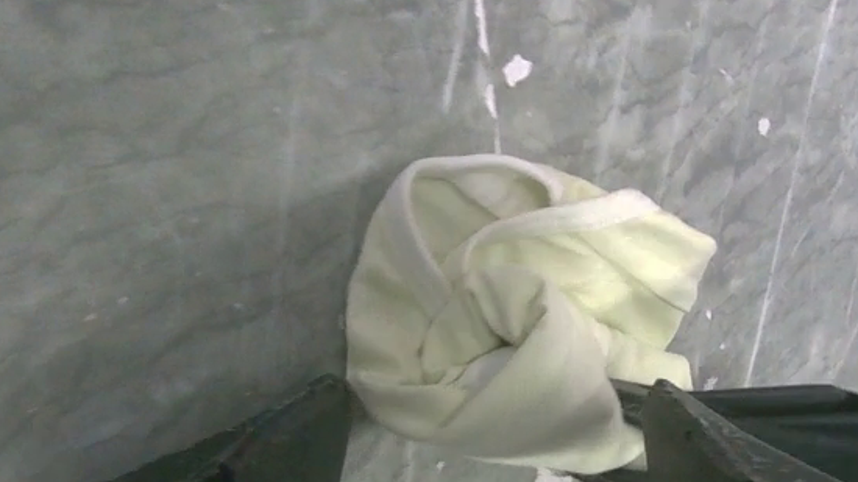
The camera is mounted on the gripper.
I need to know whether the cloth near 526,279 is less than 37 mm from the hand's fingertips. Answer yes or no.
Yes.
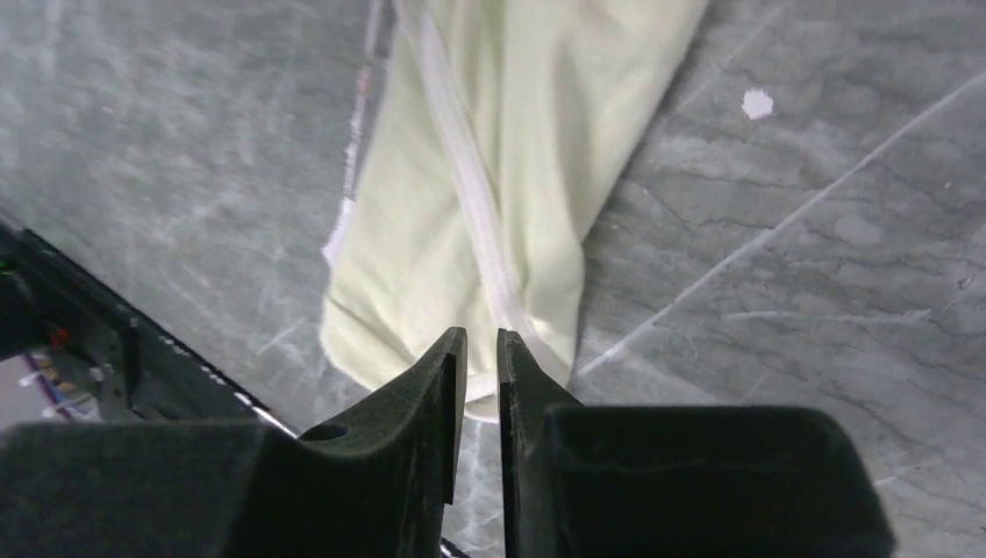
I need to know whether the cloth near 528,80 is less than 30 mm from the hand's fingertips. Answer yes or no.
No.
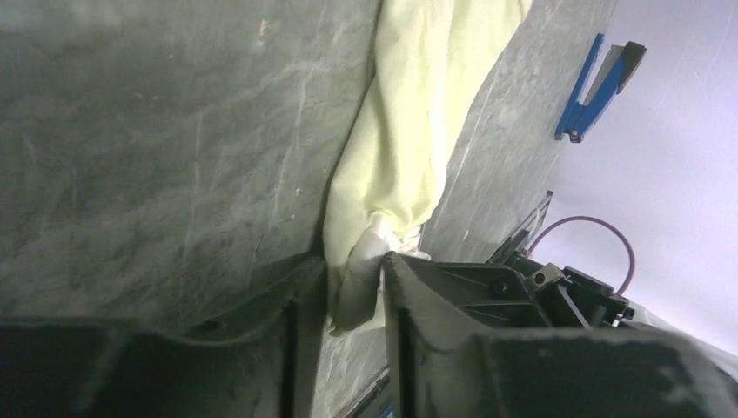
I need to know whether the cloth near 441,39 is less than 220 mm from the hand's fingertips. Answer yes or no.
Yes.
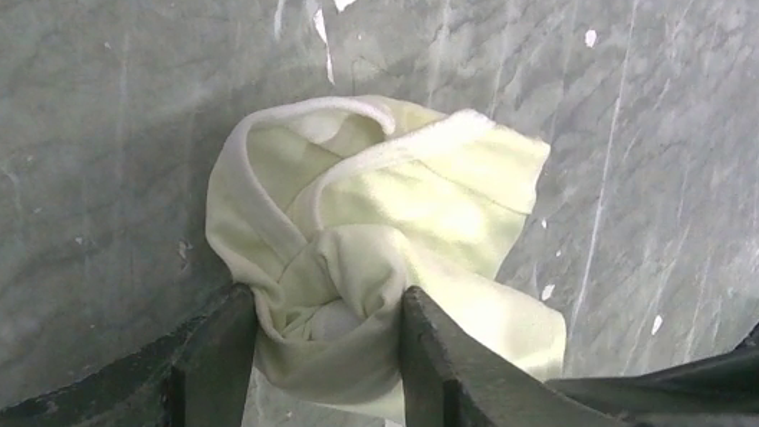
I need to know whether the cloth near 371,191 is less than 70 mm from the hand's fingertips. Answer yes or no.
Yes.
